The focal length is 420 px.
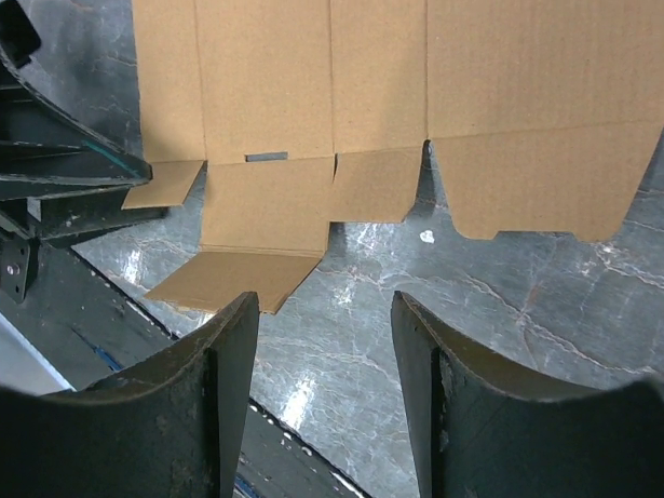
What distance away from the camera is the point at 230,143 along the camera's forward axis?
0.254 metres

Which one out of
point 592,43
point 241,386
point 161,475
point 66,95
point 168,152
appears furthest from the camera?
point 66,95

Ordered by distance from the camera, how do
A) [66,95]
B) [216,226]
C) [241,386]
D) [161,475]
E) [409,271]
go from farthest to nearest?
[66,95], [216,226], [409,271], [241,386], [161,475]

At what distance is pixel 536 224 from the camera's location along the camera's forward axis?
16.6 cm

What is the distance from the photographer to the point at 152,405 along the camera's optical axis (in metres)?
0.060

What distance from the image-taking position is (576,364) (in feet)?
0.598

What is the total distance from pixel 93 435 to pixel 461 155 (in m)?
0.176

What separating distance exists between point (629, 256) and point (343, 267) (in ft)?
0.423

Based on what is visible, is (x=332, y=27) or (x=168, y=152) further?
(x=168, y=152)

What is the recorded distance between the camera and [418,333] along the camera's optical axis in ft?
0.350

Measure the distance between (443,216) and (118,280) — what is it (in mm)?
255

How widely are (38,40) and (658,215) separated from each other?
38.7 cm

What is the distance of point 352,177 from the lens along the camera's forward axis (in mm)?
211

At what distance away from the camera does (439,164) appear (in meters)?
0.192

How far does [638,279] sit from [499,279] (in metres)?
0.053

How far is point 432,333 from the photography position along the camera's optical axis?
0.104 metres

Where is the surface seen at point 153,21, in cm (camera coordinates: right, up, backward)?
(-11.5, 14.7, -27.0)

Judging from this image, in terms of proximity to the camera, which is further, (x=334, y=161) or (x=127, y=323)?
(x=127, y=323)

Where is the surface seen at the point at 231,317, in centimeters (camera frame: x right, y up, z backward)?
(-2.8, -1.9, -11.8)

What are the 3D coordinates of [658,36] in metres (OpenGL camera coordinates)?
(0.119, 0.078, -0.154)

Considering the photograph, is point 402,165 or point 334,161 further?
point 334,161

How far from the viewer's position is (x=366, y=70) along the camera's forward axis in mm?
207

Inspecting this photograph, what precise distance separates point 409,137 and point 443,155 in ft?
0.063
